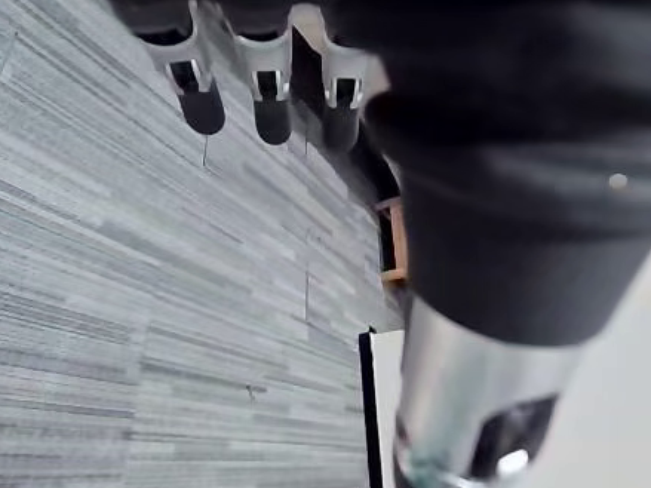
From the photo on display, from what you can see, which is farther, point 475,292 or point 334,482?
point 334,482

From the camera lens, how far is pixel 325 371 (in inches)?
52.40

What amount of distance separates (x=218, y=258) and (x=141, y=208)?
0.725 ft

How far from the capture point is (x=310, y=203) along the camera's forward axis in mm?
1499

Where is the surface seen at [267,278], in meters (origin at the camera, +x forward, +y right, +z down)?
(1.179, -0.153, 0.088)

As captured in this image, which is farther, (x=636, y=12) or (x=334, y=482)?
(x=334, y=482)

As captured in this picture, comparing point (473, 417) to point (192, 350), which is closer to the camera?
point (473, 417)

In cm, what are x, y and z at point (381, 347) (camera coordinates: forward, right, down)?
(153.9, 18.8, 34.8)

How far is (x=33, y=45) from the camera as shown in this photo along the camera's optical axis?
73.4 centimetres

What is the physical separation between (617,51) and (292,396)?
120.1 centimetres

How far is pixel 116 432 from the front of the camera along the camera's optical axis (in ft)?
2.391

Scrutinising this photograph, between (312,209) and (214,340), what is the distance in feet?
2.147

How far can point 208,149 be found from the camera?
42.80 inches

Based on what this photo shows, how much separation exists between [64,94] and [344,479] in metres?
1.167

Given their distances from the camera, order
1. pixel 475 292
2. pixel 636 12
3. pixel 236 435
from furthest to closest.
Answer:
pixel 236 435 → pixel 475 292 → pixel 636 12

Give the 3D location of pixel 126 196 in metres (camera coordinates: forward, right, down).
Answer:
(0.836, -0.372, -0.090)

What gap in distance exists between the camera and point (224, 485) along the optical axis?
0.904 m

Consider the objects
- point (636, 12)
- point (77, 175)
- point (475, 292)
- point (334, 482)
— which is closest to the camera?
point (636, 12)

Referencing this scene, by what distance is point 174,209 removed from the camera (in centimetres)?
93.7

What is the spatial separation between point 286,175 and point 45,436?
3.072 feet

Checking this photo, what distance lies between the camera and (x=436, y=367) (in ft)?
0.250

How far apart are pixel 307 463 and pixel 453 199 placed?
4.051 ft

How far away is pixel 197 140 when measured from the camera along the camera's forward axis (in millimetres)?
1059
